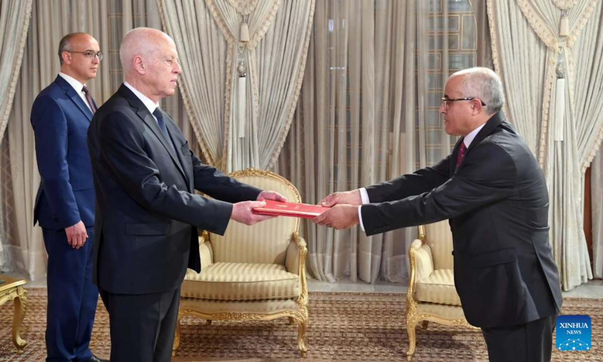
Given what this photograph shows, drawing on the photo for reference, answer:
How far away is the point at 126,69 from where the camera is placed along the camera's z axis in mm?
2346

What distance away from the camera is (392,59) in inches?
194

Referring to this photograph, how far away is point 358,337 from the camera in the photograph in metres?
3.89

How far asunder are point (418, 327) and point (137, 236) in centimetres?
244

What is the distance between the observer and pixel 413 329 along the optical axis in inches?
142

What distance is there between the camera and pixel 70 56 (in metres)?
3.27

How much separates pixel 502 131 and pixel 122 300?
1544 millimetres

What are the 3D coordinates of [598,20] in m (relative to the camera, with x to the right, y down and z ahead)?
(2.30, -1.24, 4.71)

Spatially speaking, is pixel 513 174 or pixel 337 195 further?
pixel 337 195

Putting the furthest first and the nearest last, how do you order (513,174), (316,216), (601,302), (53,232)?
(601,302) > (53,232) > (316,216) > (513,174)

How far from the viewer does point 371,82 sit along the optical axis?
16.1 ft

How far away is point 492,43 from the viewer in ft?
15.6

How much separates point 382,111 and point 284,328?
196 cm

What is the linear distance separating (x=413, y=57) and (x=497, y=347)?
121 inches

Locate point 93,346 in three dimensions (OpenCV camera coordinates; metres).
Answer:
(-1.27, 1.01, 3.74)

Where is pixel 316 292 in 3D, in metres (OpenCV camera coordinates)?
(0.12, 0.87, 4.76)

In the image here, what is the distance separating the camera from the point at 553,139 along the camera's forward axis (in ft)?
15.4

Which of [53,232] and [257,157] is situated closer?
[53,232]

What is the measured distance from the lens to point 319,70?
4977 mm

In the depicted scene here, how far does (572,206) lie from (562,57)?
116 cm

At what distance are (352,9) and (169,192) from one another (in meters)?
3.16

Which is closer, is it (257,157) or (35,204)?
(35,204)

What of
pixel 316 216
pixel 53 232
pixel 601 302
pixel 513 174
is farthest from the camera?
pixel 601 302
